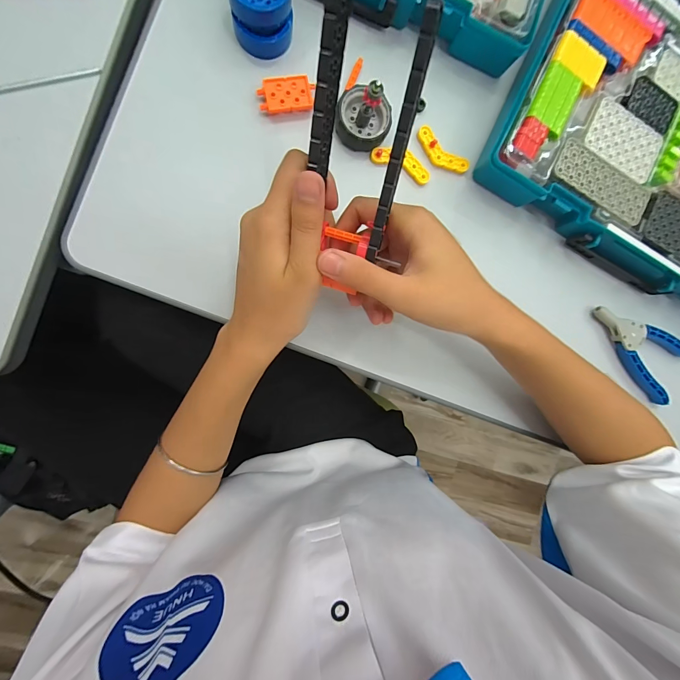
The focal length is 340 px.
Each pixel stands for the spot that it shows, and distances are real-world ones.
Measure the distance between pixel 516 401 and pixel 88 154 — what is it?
0.441m

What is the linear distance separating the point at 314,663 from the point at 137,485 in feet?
0.698

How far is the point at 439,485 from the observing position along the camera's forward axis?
105.2cm

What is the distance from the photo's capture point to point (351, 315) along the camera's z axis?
1.062 feet

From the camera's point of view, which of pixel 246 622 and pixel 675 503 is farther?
pixel 675 503

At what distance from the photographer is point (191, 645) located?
0.189 m

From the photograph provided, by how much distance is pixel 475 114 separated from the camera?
334 mm

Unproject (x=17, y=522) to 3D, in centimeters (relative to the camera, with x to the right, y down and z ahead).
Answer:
(-79.5, 44.9, 84.7)

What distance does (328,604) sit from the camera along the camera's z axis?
212 mm

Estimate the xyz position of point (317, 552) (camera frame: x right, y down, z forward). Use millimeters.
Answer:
(-16, 150, 242)

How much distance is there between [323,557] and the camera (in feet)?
0.783

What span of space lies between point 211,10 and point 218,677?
46.5cm

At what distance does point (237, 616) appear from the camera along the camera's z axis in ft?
0.660

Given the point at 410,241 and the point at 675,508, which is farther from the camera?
the point at 675,508

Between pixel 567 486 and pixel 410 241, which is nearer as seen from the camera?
pixel 410 241

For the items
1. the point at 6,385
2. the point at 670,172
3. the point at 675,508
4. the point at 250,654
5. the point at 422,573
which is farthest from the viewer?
the point at 6,385

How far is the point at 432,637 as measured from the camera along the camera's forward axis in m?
0.181

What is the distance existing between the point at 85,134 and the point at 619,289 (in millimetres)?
520

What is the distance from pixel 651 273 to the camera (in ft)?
1.142

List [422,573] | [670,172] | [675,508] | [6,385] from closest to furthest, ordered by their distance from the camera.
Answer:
1. [422,573]
2. [675,508]
3. [670,172]
4. [6,385]

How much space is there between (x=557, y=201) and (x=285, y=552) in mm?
372

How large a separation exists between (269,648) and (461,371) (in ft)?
0.861

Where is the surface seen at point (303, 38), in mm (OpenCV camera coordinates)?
(-32, -260, 297)
